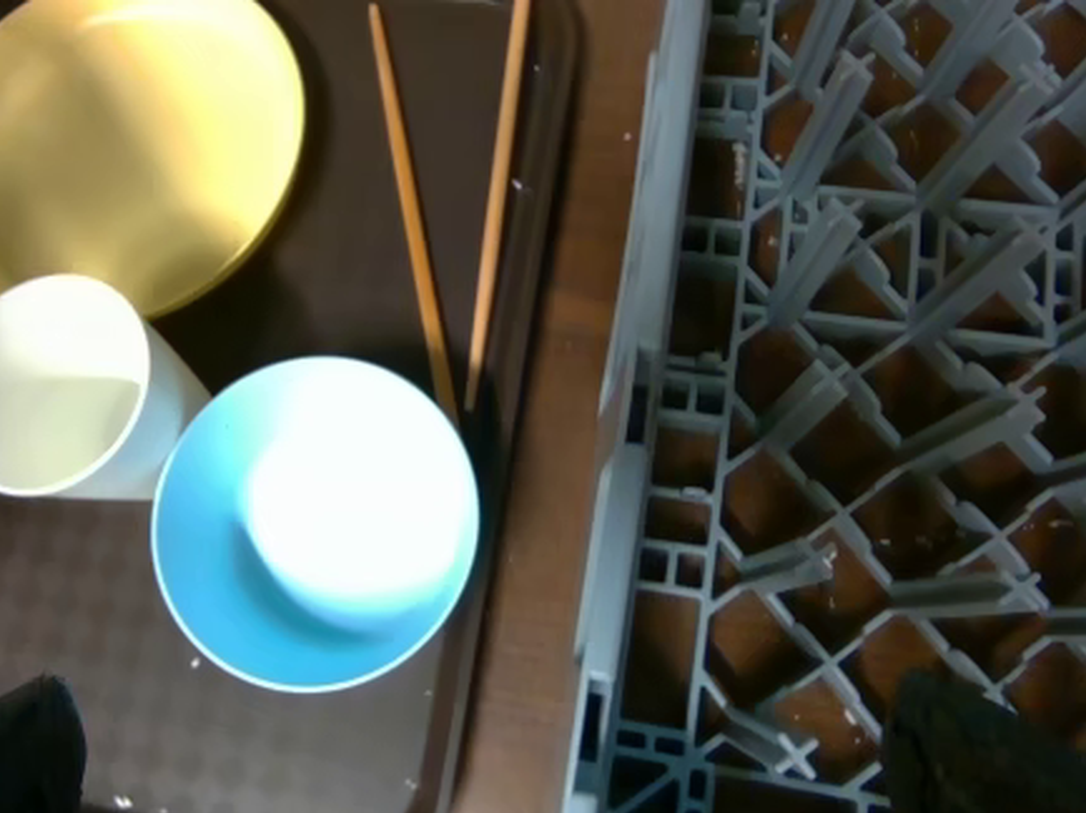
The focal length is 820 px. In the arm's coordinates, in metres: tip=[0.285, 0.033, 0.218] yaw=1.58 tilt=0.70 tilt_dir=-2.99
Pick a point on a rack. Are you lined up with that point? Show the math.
Rack: pixel (929, 377)
Going straight down, the gripper lands at: (538, 690)
Gap right in the picture ~ 0.153 m
Gap up in the picture ~ 0.119 m
Picture right, in the arm's axes = (cos(yaw), sin(yaw)) = (cos(1.58), sin(1.58)) = (-0.009, 1.000)
Picture up, in the arm's axes = (-sin(yaw), cos(yaw)) = (-1.000, -0.009)
Move = gap right * picture right + gap up * picture up = 0.153 * (-0.009, 1.000) + 0.119 * (-1.000, -0.009) = (-0.120, 0.152) m
New position = tip + move = (0.285, 0.033) + (-0.120, 0.152) = (0.165, 0.185) m
Length of the move = sqrt((-0.120)**2 + 0.152**2) = 0.194 m
Lined up (within 0.02 m)? 0.194 >= 0.02, so no
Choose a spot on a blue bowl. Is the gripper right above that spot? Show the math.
Blue bowl: pixel (319, 523)
Going straight down, the gripper lands at: (538, 690)
Gap right in the picture ~ -0.088 m
Gap up in the picture ~ 0.065 m
Picture right, in the arm's axes = (cos(yaw), sin(yaw)) = (cos(1.58), sin(1.58)) = (-0.009, 1.000)
Picture up, in the arm's axes = (-sin(yaw), cos(yaw)) = (-1.000, -0.009)
Move = gap right * picture right + gap up * picture up = -0.088 * (-0.009, 1.000) + 0.065 * (-1.000, -0.009) = (-0.064, -0.089) m
New position = tip + move = (0.285, 0.033) + (-0.064, -0.089) = (0.221, -0.056) m
Length of the move = sqrt((-0.064)**2 + (-0.089)**2) = 0.110 m
Lined up (within 0.02 m)? 0.110 >= 0.02, so no
